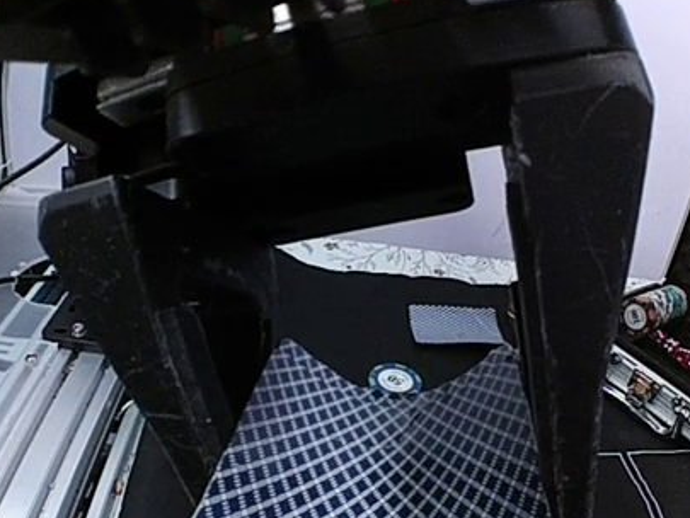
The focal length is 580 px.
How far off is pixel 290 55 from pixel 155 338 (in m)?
0.05

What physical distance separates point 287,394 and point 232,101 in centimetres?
5.5

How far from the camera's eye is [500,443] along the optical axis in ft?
0.32

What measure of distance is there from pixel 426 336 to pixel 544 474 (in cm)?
42.8

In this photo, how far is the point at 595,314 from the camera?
7.3 centimetres

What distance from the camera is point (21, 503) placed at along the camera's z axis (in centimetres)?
29.8

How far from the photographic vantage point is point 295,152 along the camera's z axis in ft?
0.31

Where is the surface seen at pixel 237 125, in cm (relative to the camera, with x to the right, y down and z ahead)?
(-1.5, -1.9, 8.0)

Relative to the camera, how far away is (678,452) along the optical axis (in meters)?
0.40

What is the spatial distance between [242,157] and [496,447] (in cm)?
6.6

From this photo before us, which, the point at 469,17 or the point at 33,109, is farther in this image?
the point at 33,109

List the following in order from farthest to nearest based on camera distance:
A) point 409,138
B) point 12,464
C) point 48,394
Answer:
point 48,394 > point 12,464 > point 409,138

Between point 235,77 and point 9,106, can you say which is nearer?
point 235,77

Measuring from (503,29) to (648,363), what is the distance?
496 millimetres

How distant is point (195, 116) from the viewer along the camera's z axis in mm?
82

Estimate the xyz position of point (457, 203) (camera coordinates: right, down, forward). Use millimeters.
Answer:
(24, -12, 125)

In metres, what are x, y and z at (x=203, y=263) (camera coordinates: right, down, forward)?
(-0.026, 0.001, 0.106)

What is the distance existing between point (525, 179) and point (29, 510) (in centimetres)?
35.0

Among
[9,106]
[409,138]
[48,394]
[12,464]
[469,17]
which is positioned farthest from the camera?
[9,106]

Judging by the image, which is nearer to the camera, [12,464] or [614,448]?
[12,464]

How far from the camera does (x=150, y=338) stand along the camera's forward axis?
0.285 ft

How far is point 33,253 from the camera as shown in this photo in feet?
1.83

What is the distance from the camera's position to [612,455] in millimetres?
395
